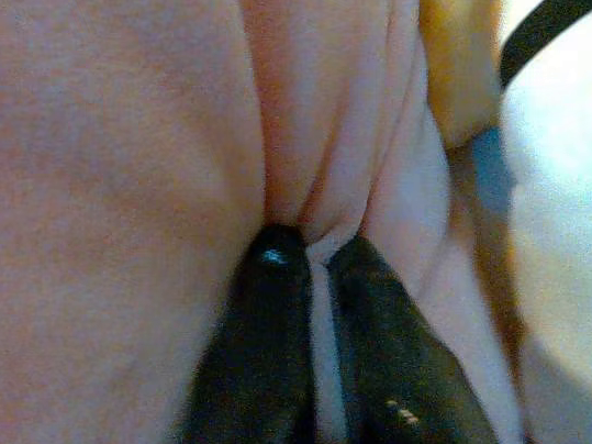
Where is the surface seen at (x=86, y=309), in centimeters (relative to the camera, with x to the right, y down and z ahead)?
(-2.7, 1.1, 5.6)

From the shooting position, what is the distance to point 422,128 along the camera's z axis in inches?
4.48

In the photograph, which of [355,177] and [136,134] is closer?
[136,134]

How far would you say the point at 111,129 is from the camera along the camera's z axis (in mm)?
56

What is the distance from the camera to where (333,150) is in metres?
0.085

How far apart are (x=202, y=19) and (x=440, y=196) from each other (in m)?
0.076

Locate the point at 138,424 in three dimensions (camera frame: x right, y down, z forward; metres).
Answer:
(-0.021, 0.028, 0.059)

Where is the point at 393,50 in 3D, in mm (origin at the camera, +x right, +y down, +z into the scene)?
(20, -36, 94)

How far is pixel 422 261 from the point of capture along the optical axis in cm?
10.7

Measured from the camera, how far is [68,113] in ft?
0.175

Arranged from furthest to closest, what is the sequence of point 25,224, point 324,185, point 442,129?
1. point 442,129
2. point 324,185
3. point 25,224

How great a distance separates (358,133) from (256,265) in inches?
1.29

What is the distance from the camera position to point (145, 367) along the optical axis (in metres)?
0.060

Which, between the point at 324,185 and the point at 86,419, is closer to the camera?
the point at 86,419

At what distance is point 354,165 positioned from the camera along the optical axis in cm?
8.8

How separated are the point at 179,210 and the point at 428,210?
6.7 cm

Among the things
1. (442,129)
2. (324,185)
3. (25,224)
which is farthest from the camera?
(442,129)

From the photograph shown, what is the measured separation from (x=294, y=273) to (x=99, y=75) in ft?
0.139

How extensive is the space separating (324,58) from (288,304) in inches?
1.63

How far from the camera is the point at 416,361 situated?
6.2cm

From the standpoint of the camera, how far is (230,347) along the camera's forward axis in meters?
0.064
